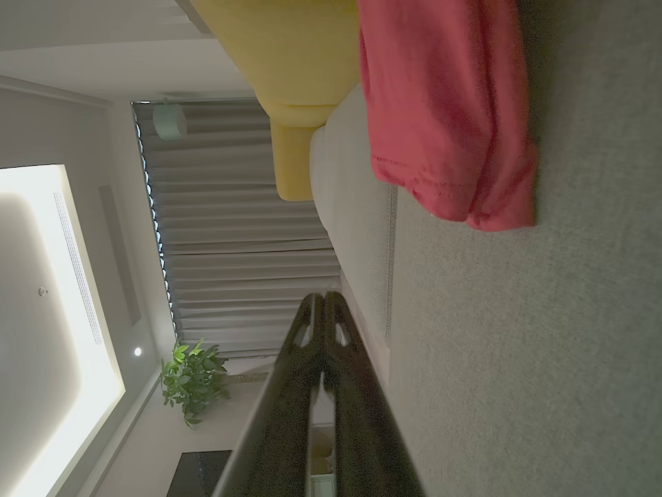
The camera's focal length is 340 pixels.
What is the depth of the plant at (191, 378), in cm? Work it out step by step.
Physical size ≈ 69.3 cm
Endpoints: (164, 402), (218, 356)
Apparent size = √((218 - 164)² + (402 - 356)²) = 71 px
Depth = focal length · physical size / apparent size = 340 · 69.3 / 71 = 331.9 cm
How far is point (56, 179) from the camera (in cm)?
267.1
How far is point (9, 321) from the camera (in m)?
2.353
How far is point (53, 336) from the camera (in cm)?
276.8
